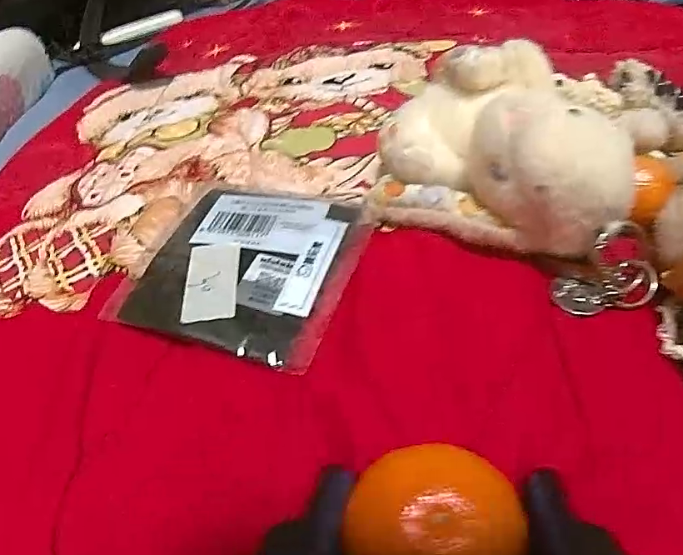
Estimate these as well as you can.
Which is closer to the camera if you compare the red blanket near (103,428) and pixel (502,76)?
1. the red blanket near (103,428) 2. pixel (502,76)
1
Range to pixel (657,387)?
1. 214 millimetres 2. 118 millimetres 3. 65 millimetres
2
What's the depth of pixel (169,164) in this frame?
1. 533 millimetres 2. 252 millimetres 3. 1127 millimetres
2
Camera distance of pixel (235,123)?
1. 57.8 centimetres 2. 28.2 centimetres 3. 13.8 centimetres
2
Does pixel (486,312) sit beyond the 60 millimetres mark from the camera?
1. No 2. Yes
2
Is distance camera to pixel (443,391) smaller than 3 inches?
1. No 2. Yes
1
